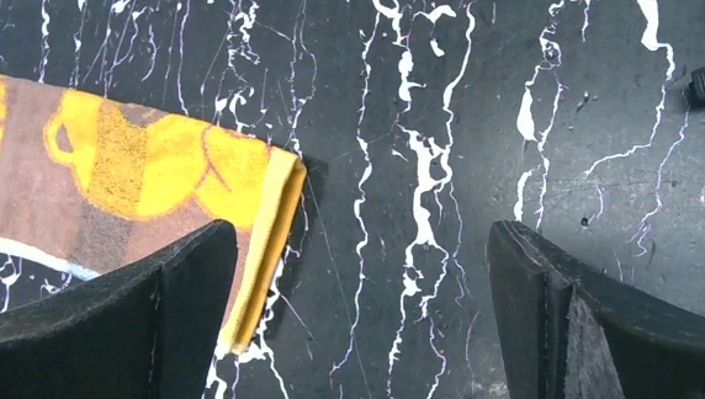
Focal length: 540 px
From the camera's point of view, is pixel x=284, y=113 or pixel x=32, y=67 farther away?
Pixel x=32, y=67
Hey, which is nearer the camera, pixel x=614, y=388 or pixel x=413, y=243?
Pixel x=614, y=388
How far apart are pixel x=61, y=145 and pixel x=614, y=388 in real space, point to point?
41 cm
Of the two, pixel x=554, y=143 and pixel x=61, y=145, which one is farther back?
Pixel x=61, y=145
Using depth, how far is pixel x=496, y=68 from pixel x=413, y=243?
10 cm
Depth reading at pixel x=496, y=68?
28 cm
